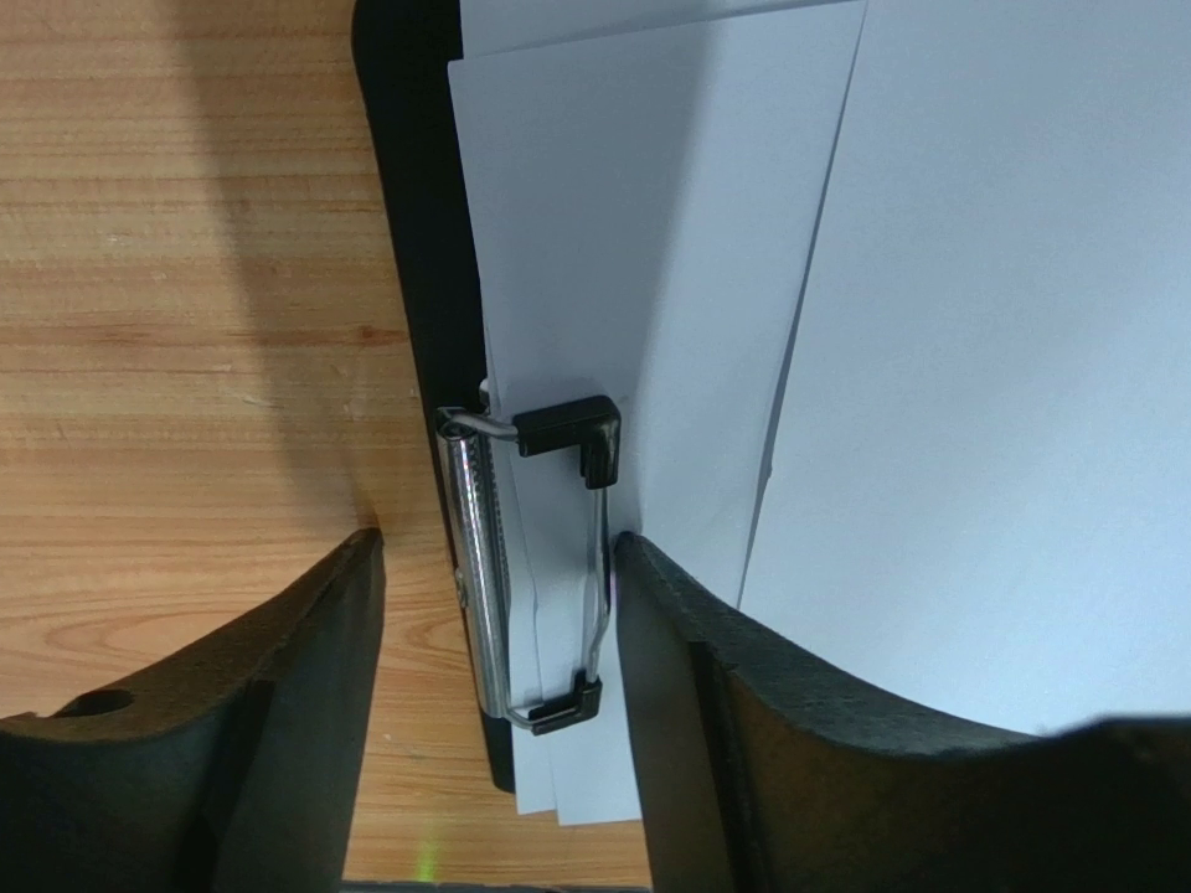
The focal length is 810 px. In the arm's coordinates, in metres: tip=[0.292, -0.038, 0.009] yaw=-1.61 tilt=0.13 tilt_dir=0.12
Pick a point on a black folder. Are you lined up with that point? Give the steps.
Black folder: pixel (417, 223)
Where the gripper would land: (499, 556)
Offset right in the image ≈ -0.012 m
Offset up in the image ≈ 0.066 m
Image right, in the arm's axes = (cos(yaw), sin(yaw)) = (cos(-1.61), sin(-1.61)) = (-0.039, -0.999)
Image up, in the arm's axes = (-sin(yaw), cos(yaw)) = (0.999, -0.039)
Move = offset right × image right + offset up × image up = -0.012 × (-0.039, -0.999) + 0.066 × (0.999, -0.039) = (0.066, 0.009) m
New position = tip + move = (0.292, -0.038) + (0.066, 0.009) = (0.358, -0.029) m
Distance to move = √(0.066² + 0.009²) = 0.067 m
Lined up (within 0.02 m)? 0.067 ≥ 0.02, so no
